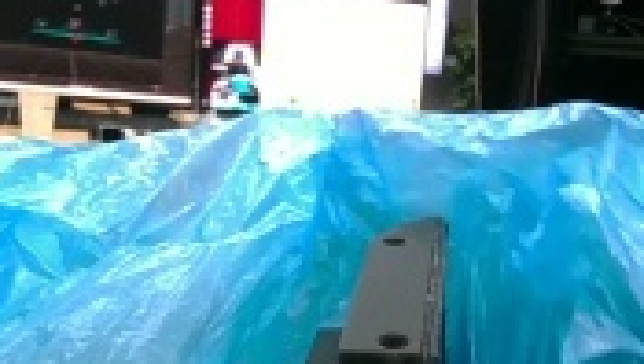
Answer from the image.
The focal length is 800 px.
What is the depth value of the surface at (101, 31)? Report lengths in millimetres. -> 2125 millimetres
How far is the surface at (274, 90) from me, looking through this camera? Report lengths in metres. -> 2.311 metres
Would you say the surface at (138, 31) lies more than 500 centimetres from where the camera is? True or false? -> false
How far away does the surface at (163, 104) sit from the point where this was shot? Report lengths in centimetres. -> 222.7 centimetres
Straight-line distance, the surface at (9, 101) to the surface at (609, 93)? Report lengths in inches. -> 51.9 inches
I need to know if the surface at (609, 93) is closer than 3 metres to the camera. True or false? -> true
